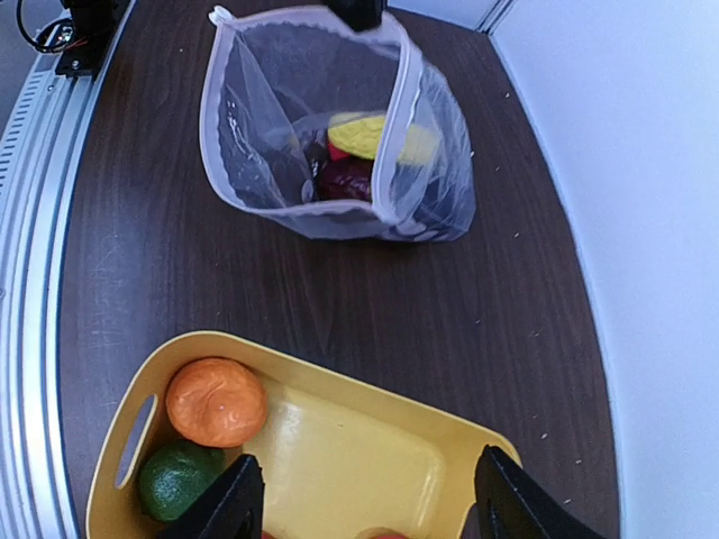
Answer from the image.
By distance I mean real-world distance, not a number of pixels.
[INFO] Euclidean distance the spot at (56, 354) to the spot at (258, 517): 327 mm
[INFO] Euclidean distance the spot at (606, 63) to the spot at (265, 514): 780 mm
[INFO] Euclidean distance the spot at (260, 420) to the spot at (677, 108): 646 mm
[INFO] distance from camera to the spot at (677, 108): 384 mm
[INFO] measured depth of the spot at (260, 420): 281 mm
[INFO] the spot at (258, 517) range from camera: 84 mm
